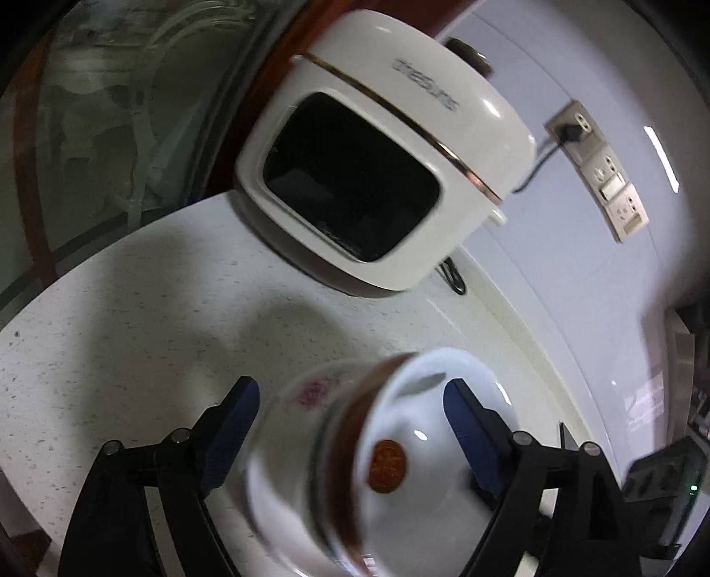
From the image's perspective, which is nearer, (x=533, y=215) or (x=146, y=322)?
(x=146, y=322)

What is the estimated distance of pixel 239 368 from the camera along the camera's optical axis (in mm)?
162

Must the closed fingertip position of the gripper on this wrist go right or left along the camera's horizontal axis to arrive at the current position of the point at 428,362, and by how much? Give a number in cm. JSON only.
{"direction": "right", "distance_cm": 2.9}

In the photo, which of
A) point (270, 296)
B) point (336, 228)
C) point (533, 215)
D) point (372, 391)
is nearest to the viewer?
point (372, 391)

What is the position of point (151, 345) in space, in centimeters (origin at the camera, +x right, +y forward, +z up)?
(-12.0, 13.2, -2.4)

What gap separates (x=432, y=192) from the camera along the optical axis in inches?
5.73

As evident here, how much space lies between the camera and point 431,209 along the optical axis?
15.3cm

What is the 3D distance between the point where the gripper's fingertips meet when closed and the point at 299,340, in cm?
8.1

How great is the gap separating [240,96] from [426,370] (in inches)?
15.48

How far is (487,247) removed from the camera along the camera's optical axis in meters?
0.43

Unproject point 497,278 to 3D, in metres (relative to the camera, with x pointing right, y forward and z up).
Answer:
(0.272, 0.452, 0.049)

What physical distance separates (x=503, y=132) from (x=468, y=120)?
26 millimetres

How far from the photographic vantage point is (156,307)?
146mm

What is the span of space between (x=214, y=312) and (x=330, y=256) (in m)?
0.09

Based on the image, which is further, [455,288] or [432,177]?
[455,288]

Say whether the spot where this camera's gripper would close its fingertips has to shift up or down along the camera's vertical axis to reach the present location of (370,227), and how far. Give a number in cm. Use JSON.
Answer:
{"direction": "up", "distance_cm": 8.4}

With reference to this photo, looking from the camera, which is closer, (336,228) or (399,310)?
(336,228)

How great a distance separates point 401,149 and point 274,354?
0.508 ft

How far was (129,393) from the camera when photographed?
4.33 inches

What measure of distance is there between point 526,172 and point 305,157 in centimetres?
16.5

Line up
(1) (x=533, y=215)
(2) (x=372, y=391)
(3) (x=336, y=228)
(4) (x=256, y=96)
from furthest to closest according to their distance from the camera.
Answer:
(1) (x=533, y=215) > (4) (x=256, y=96) > (3) (x=336, y=228) > (2) (x=372, y=391)

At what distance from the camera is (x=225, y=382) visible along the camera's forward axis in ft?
0.50

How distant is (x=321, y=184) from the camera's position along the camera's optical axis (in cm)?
15.9

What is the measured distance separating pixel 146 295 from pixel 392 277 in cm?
18.3

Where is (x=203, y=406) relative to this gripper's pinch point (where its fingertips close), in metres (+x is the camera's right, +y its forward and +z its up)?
(-0.085, 0.005, -0.024)

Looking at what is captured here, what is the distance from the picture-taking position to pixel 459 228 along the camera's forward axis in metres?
0.18

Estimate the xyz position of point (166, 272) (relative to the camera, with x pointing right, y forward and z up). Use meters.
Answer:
(-0.130, 0.161, 0.023)
